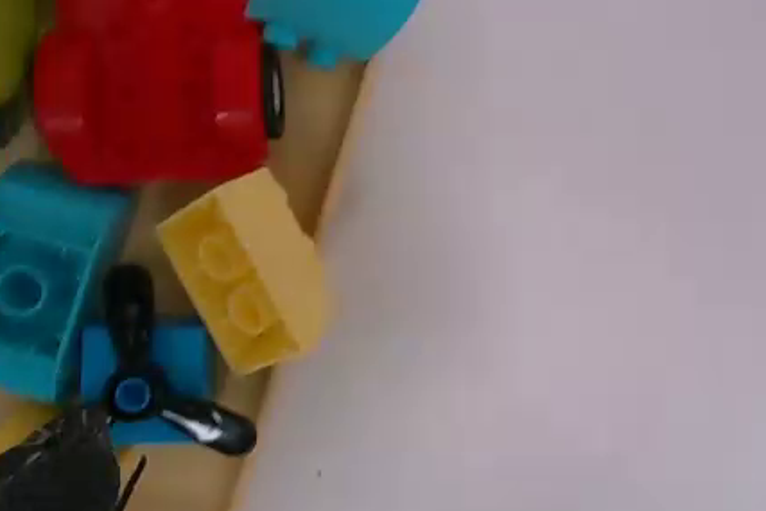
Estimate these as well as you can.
how far ahead along the gripper direction is the paler yellow block
=> 8.9 cm
how much do we shift the wrist sideways to center the fingers on the paler yellow block
=> Left 5.5 cm
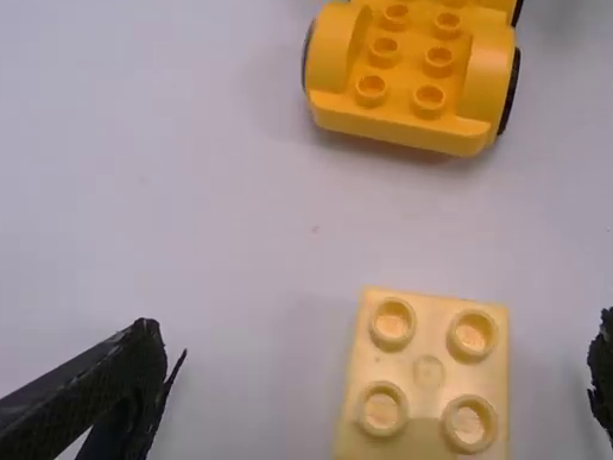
how much do we shift the wrist sideways to center the fingers on the block located at (428, 370)
=> Right 1.0 cm
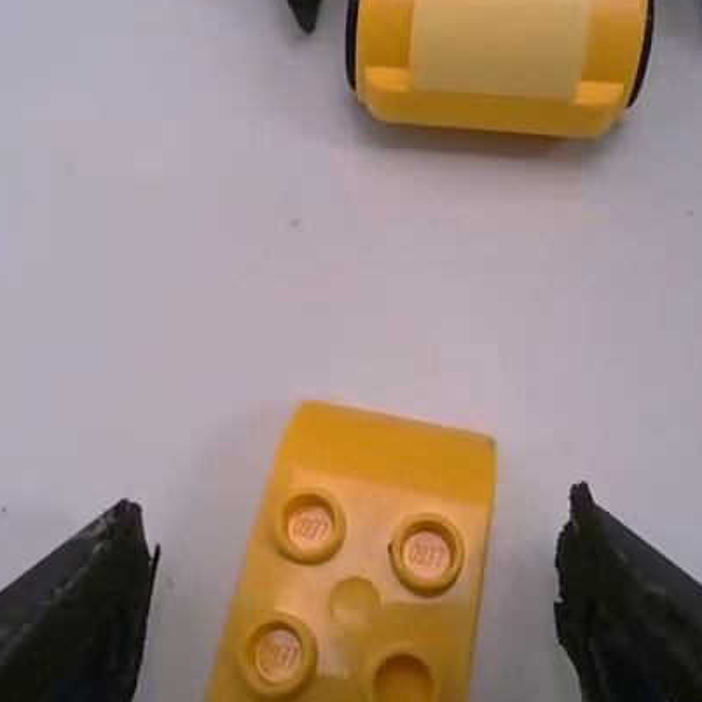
how much do we shift the wrist sideways to center the fingers on the studded block located at (372, 566)
=> Right 0.3 cm
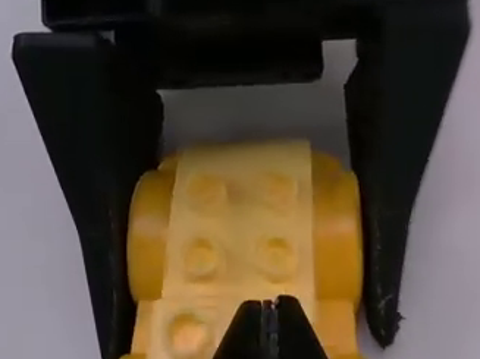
how much do we shift the wrist sideways to center the fingers on the yellow car located at (238, 246)
=> Left 0.7 cm
